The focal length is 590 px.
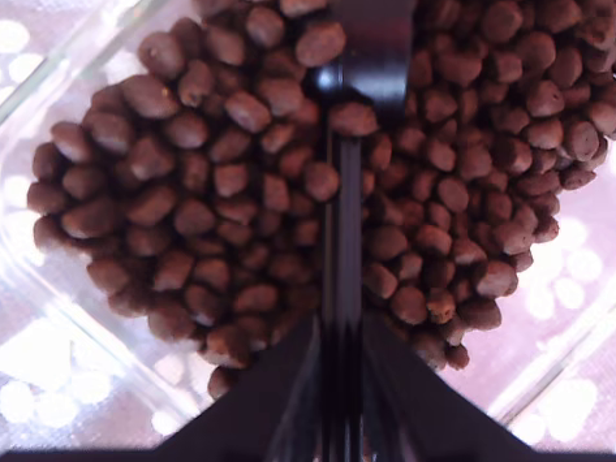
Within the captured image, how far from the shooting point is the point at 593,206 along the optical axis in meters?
0.194

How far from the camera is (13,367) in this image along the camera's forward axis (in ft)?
0.561

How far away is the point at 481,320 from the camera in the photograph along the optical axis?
142 mm

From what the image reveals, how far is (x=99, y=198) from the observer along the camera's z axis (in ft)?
0.427

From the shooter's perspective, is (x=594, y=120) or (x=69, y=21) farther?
(x=69, y=21)

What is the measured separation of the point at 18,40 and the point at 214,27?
6.9 centimetres

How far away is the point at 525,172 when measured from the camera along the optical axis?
0.493ft

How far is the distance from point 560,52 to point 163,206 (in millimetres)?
100

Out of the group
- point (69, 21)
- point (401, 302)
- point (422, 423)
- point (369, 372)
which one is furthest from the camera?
point (69, 21)

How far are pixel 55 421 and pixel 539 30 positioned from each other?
169mm

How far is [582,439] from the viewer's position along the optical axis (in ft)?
0.664

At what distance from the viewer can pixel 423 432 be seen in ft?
0.271

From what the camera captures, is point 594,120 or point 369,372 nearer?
point 369,372

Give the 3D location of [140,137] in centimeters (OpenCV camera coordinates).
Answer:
(-3.7, -2.1, 13.1)

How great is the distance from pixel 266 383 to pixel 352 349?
2.3 centimetres

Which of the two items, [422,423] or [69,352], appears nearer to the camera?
[422,423]

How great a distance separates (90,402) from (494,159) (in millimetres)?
133

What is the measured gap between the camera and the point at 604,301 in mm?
199

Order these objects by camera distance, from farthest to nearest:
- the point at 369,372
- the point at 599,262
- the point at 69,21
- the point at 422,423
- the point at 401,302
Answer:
the point at 599,262
the point at 69,21
the point at 401,302
the point at 369,372
the point at 422,423

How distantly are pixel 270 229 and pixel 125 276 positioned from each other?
0.034m

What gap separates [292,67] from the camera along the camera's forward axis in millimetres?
127

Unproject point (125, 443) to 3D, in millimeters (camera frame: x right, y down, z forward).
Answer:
(-54, 62, 180)

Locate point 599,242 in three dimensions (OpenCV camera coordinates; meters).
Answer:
(0.098, 0.004, 0.196)
